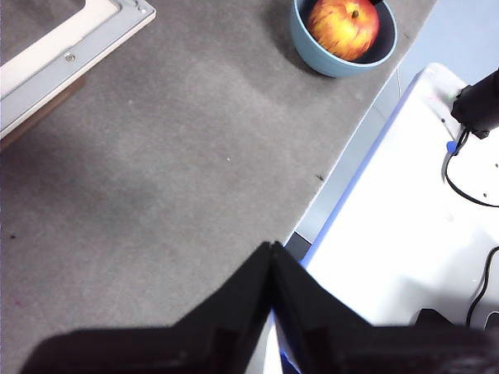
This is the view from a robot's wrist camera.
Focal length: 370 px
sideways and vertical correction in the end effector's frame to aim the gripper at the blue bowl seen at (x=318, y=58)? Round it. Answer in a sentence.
It's 2 inches right and 2 inches up in the gripper's frame.
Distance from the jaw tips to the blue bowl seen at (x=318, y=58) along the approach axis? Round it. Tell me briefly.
12 inches.
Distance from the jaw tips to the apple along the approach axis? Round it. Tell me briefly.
12 inches.
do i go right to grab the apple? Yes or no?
yes
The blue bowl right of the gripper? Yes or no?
yes
